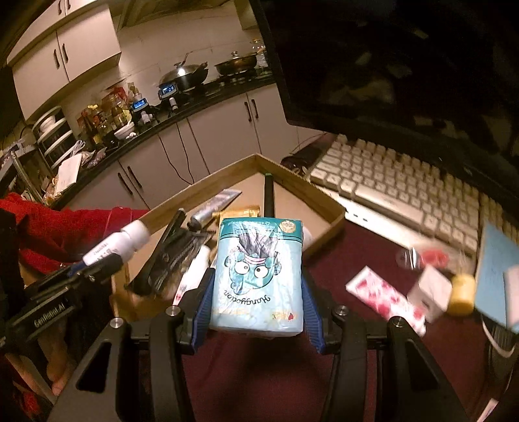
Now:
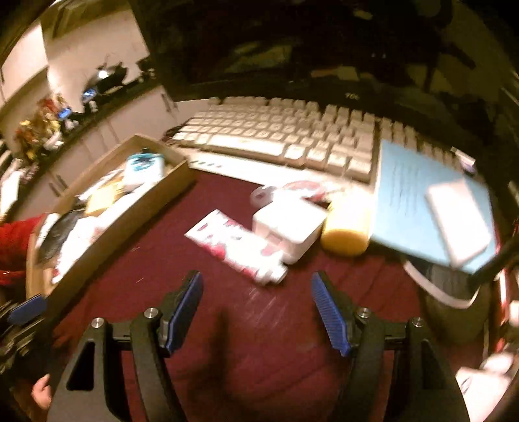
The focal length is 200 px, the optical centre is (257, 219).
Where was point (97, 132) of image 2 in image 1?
[176, 130]
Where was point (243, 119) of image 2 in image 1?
[382, 174]
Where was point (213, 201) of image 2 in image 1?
[364, 257]
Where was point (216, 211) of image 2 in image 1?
[368, 268]
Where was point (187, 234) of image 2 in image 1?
[348, 289]
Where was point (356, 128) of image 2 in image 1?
[468, 204]
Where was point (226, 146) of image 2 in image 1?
[375, 202]
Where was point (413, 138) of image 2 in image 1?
[501, 216]
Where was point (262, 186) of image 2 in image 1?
[405, 249]
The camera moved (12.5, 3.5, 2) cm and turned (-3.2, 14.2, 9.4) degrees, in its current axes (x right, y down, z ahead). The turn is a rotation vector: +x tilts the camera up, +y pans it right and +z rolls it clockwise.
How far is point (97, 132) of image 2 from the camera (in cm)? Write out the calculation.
In image 1: (176, 130)
Lens distortion: too large to triangulate
Estimated depth ≈ 65.6 cm
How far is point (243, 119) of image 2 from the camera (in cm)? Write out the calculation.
In image 1: (382, 174)
Lens distortion: too large to triangulate
Estimated depth ≈ 26.2 cm
